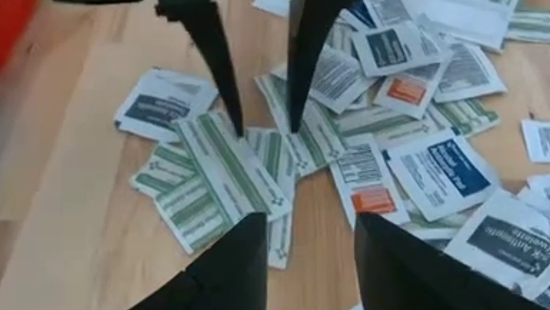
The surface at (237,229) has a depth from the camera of 0.094 meters.
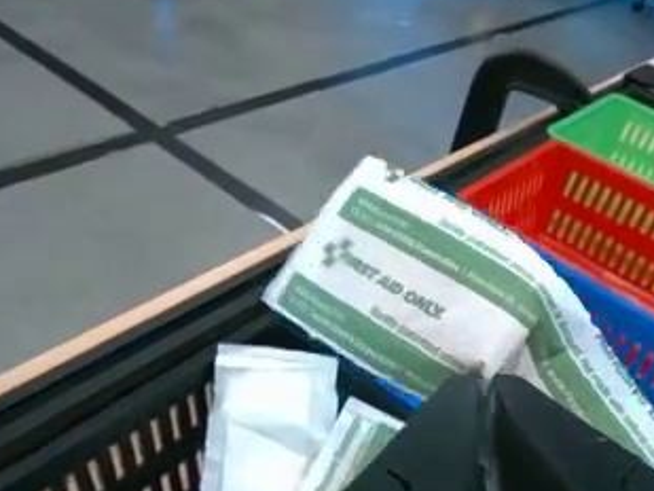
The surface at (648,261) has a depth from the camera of 0.363 meters.
